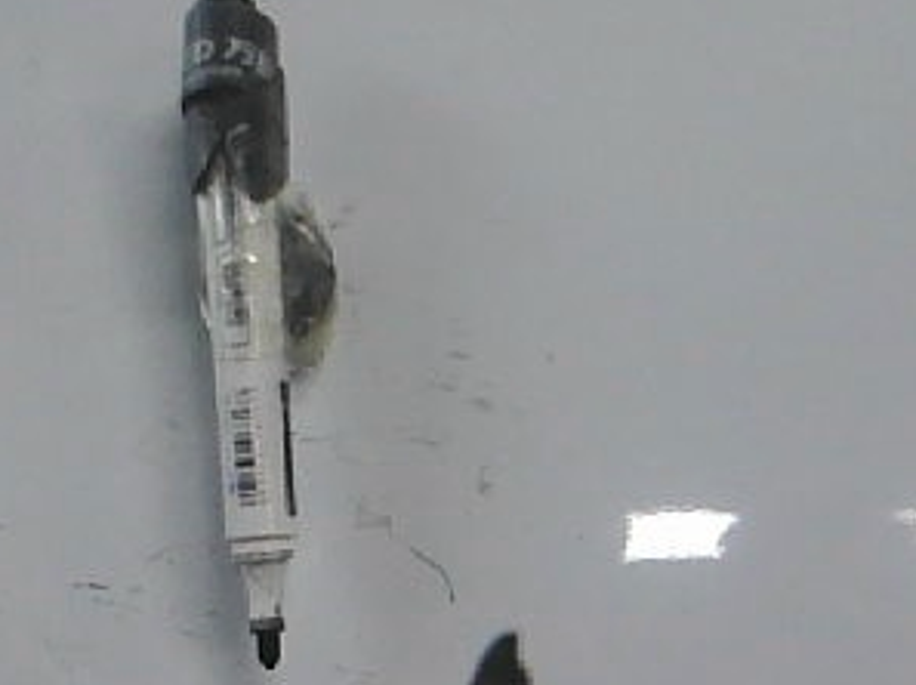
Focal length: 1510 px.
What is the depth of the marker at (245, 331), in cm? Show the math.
Real size ~ 1.6 cm
Edge pixels: (207, 332), (287, 330)
Size in the image = sqrt((287 - 207)**2 + (332 - 330)**2) = 80 px
Depth = focal length * real size / size in the image = 1510 * 1.6 / 80 = 30.2 cm
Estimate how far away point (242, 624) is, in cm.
32.5
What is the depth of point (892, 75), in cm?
33.6
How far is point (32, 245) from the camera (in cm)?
33.7
